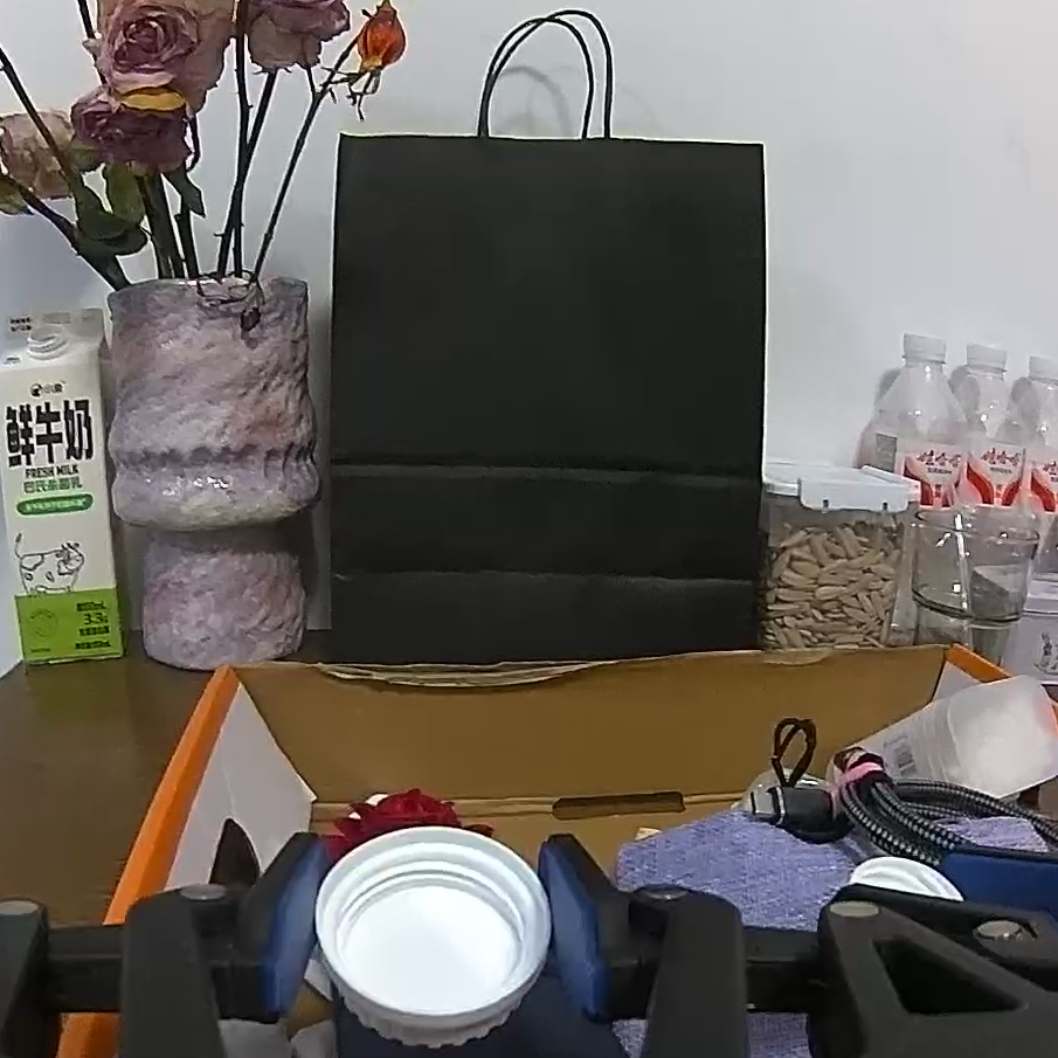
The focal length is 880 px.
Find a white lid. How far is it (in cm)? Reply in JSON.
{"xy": [823, 486], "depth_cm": 48.4}
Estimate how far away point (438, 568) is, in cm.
51.6
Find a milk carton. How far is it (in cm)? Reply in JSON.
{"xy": [49, 407], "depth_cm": 50.6}
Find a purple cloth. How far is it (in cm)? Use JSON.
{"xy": [778, 877], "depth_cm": 22.8}
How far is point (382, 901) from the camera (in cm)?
13.5
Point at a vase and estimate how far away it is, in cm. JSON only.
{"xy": [206, 360], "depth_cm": 47.0}
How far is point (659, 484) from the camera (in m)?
0.495
